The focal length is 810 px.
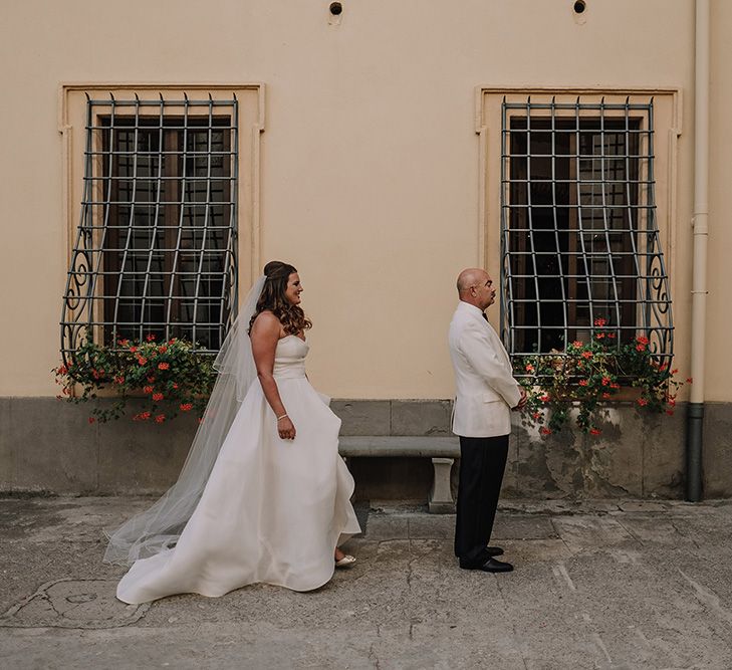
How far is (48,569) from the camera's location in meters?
4.87

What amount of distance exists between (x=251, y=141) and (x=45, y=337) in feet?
7.67

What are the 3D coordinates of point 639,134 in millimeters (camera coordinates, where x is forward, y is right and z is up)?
(6637, 2239, 1647)

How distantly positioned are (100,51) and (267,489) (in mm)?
4083

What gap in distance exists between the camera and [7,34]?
6613 millimetres

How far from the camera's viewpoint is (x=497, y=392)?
4.77 meters

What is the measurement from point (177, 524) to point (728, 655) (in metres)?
3.23

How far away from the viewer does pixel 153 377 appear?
20.3ft

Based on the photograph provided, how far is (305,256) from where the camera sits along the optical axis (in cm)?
655

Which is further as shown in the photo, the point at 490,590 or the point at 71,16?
the point at 71,16

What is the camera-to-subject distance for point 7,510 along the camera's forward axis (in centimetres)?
626

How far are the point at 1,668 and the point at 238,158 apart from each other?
4256 mm

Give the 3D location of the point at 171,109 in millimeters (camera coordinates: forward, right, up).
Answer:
(6664, -1604, 1852)

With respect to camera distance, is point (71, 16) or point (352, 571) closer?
point (352, 571)

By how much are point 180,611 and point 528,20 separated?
16.8ft

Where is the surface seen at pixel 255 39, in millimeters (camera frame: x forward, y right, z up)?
(6555, -894, 2391)

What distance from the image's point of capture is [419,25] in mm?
6516

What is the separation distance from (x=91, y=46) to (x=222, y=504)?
4170 millimetres

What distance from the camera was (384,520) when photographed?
596 centimetres

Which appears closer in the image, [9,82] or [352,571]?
[352,571]

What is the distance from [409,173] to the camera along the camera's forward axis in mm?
6520
